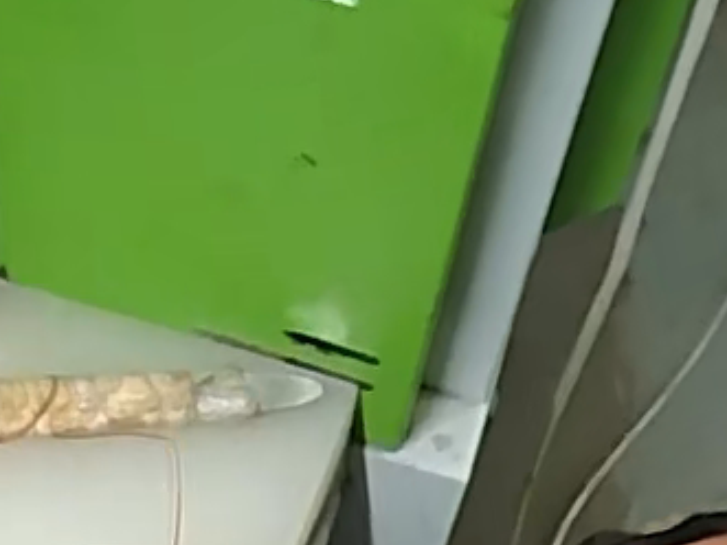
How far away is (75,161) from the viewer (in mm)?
541

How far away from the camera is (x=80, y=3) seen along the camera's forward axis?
0.463 metres

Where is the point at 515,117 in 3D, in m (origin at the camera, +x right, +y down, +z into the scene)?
(0.056, -0.058, 0.478)

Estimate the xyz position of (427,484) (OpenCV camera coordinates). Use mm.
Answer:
(27, 92, 551)

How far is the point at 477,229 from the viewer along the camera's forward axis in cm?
52.3

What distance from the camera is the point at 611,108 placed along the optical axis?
51.7 centimetres

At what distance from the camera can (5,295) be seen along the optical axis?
0.540m

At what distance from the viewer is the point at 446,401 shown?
22.80 inches

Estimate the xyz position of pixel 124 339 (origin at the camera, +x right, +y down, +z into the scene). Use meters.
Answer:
(-0.102, 0.029, 0.534)

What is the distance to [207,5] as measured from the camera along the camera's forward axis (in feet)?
1.508

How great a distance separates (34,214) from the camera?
56.0cm

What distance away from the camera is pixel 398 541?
0.569 metres
